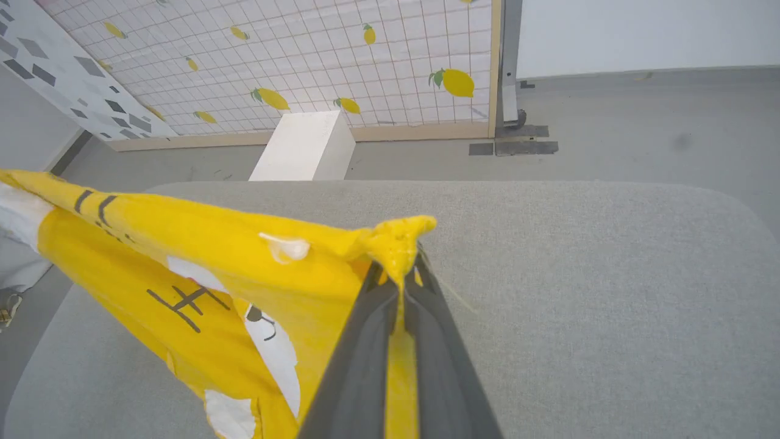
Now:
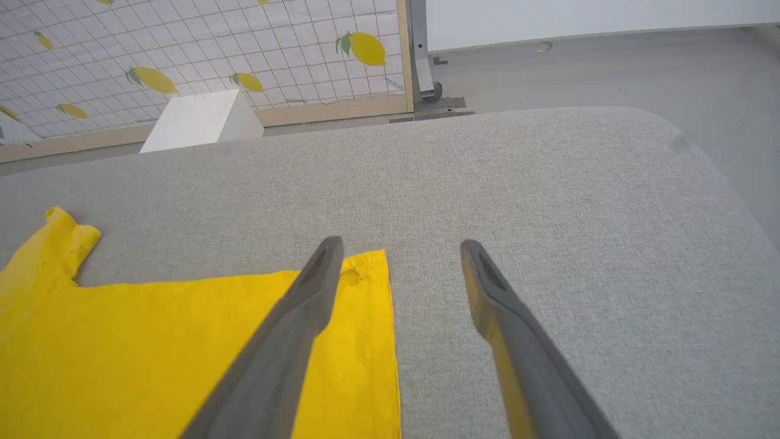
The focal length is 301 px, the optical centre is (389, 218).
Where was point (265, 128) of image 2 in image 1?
[357, 142]
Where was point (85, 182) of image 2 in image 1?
[237, 205]
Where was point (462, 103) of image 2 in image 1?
[545, 132]
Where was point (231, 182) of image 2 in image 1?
[347, 224]
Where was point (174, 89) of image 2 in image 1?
[287, 107]
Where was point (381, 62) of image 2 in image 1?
[469, 94]
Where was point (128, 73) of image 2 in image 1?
[252, 92]
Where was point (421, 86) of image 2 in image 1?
[505, 117]
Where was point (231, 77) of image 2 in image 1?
[335, 100]
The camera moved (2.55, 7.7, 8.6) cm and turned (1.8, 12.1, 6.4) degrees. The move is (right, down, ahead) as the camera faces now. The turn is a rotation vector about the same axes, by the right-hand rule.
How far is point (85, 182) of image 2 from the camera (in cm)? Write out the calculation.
In image 1: (237, 205)
Lens distortion: too large to triangulate
Depth by eye ≈ 38.3 cm
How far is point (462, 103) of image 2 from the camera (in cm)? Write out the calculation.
In image 1: (545, 132)
Lens distortion: small
With the camera's turn undone = (545, 132) rotated by (-1.8, -12.1, -6.4) degrees = (462, 136)
Disparity in y = 136 − 103 = 33 px
Pixels from centre = 136 − 218 = -82 px
Depth = (focal length × move down − pixels from centre × move ahead) / disparity = (301 × 7.7 − (-82) × 8.6) / 33 = (2317.7 − (-705.2)) / 33 = 3022.9 / 33 = 91.6 cm
